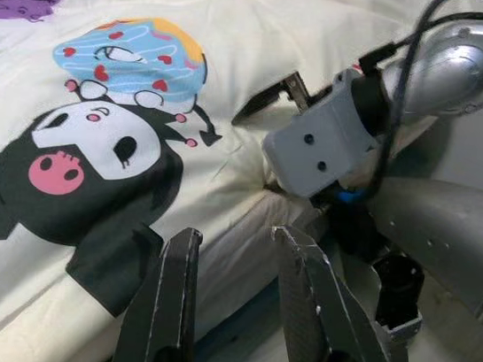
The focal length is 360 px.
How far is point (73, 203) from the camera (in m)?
0.251
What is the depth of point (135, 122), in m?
0.294
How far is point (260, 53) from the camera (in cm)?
36.4
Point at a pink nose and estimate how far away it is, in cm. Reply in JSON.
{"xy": [56, 173], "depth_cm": 25.5}
